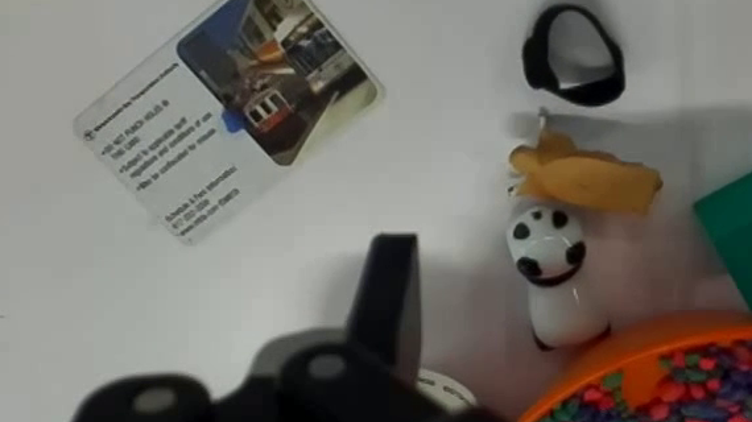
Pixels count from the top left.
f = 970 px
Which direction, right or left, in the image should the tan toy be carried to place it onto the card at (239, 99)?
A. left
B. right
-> A
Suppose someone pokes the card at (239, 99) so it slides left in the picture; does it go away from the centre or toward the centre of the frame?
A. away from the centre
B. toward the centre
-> A
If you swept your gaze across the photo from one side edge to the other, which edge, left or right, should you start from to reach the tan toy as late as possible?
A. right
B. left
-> B
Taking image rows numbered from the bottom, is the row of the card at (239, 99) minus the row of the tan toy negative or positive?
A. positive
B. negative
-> A
